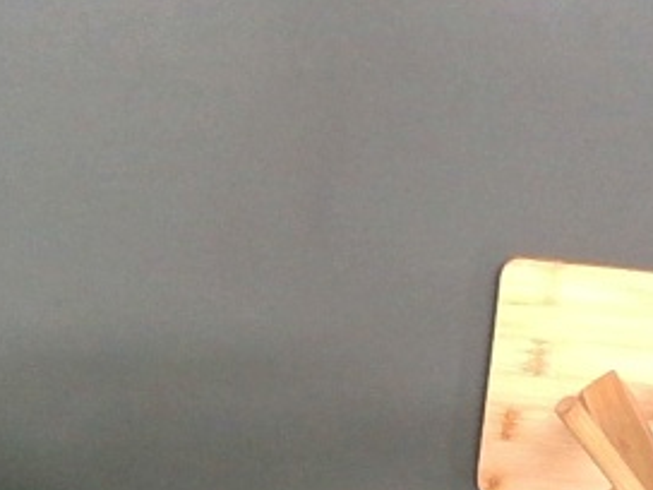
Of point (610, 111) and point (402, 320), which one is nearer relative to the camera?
point (610, 111)

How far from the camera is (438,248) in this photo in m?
0.58

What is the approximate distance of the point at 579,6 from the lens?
0.55m

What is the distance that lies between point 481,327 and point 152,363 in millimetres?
216

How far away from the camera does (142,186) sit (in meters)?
0.60

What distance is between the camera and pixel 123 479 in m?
0.64

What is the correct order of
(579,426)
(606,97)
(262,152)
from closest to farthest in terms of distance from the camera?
(579,426) < (606,97) < (262,152)

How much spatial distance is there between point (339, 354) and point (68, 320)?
18.0 cm

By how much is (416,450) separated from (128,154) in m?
0.27

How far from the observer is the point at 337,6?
0.57 meters

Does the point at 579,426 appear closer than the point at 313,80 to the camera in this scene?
Yes

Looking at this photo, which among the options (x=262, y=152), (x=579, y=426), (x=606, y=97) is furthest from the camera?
(x=262, y=152)

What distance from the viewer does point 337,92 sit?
577 millimetres

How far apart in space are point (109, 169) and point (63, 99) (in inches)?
2.05

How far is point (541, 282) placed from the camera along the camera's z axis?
57.0cm

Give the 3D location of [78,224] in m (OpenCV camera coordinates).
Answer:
(-0.159, -0.014, 0.616)

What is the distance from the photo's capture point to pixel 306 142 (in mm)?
585

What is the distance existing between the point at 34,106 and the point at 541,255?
1.098 ft

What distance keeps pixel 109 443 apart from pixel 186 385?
67 mm

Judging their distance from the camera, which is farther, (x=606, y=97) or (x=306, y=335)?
(x=306, y=335)

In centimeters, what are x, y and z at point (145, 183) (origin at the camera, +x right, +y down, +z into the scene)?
(-11.4, -4.0, 60.5)

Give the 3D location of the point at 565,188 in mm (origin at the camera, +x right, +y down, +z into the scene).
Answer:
(149, -35, 567)

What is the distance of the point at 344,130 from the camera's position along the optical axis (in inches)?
22.85
